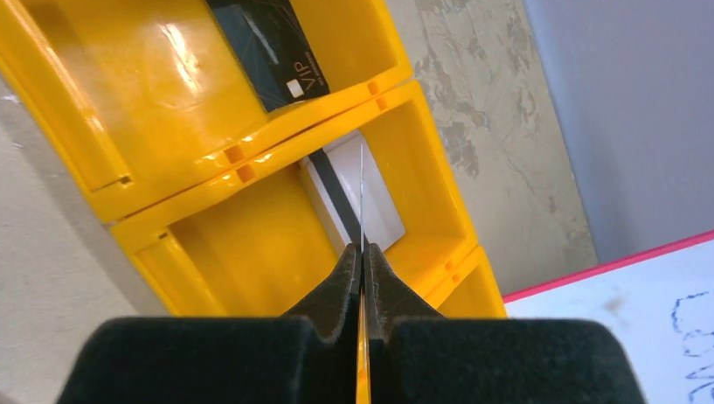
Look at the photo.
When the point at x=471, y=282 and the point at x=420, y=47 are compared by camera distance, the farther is the point at x=420, y=47.
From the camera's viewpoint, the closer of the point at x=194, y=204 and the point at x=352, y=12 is the point at x=194, y=204.
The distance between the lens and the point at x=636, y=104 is 438 mm.
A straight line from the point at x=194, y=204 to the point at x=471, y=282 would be 188 mm long.
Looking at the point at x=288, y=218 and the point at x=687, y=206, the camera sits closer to the point at x=288, y=218.
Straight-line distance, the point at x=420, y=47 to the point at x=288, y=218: 200 mm.
